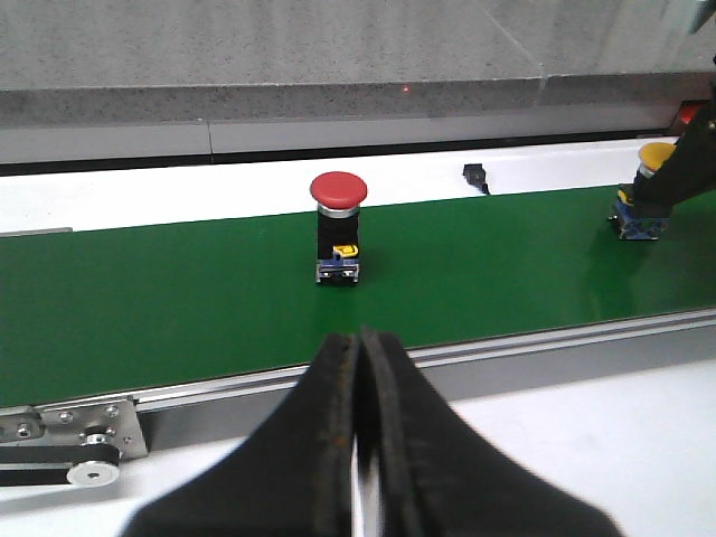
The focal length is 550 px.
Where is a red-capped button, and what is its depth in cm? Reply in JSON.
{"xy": [339, 190], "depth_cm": 33.8}
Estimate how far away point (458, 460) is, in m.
0.07
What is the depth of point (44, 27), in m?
0.62
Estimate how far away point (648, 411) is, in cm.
41.4
